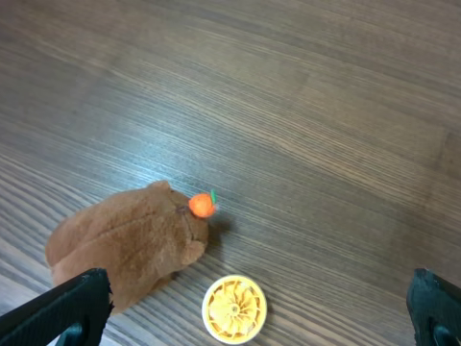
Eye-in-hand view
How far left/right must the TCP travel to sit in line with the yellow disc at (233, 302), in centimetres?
Left 2.1 cm
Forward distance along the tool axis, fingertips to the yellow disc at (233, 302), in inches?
About 4.1 in
